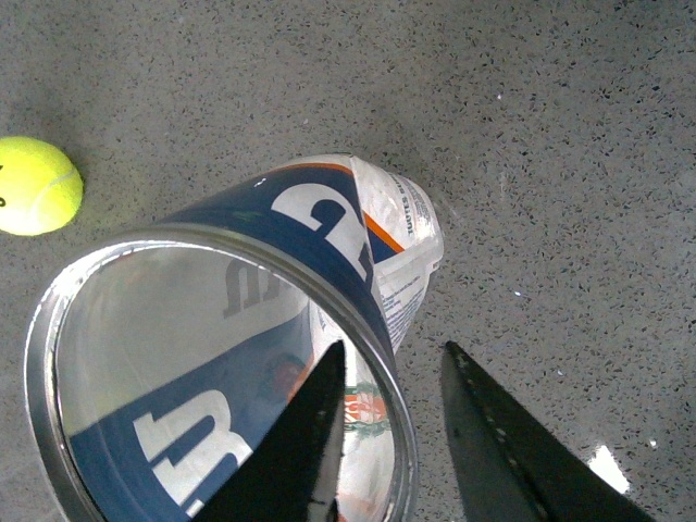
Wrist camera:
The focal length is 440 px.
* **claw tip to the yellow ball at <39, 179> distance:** 0.299 metres.
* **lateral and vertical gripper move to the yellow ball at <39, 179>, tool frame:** 0.217 metres left and 0.025 metres down.
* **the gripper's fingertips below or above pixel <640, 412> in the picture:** Above.
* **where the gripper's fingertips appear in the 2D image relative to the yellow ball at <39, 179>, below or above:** Below.
